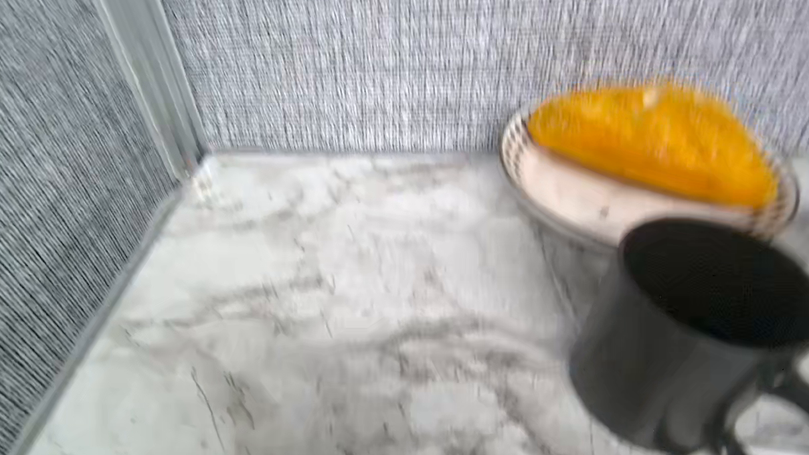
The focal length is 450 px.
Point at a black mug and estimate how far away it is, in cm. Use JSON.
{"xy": [661, 328], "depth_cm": 19.5}
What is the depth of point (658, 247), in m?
0.234
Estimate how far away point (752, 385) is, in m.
0.192
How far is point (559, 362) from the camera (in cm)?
28.3
